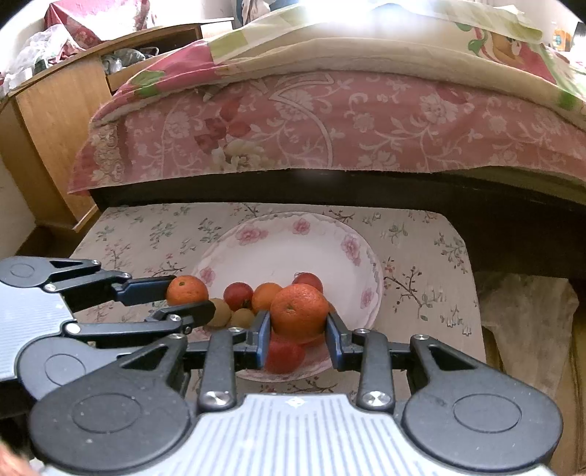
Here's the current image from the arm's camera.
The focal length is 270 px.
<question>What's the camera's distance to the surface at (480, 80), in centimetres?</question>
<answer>20.4 centimetres</answer>
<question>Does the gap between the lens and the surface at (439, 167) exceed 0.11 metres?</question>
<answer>Yes</answer>
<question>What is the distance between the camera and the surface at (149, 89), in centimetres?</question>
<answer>27.7 centimetres</answer>
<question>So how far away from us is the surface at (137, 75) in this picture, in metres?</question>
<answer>0.300 metres</answer>
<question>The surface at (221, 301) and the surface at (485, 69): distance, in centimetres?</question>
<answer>36.9 centimetres</answer>
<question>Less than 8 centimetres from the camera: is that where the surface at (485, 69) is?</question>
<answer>No</answer>
